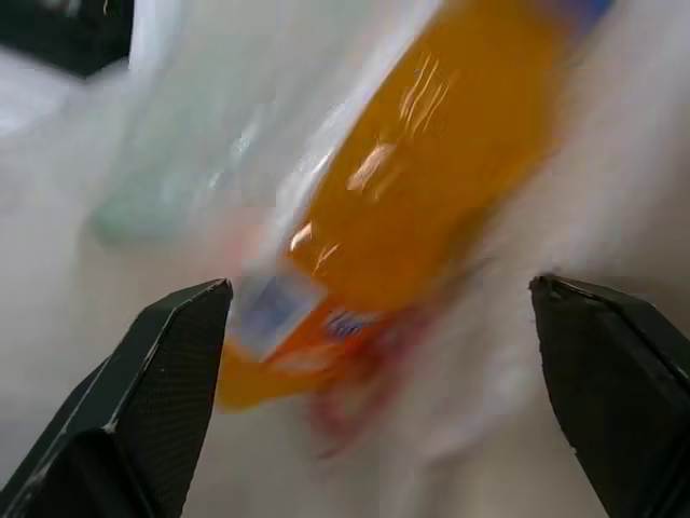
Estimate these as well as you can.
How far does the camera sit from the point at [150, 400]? Approximately 64 mm.
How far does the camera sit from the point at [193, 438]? Approximately 77 mm.
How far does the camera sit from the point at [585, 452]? Approximately 78 mm.
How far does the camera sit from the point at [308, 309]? Approximately 108 mm.
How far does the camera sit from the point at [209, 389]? Approximately 87 mm.
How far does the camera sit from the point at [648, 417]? Approximately 63 mm.
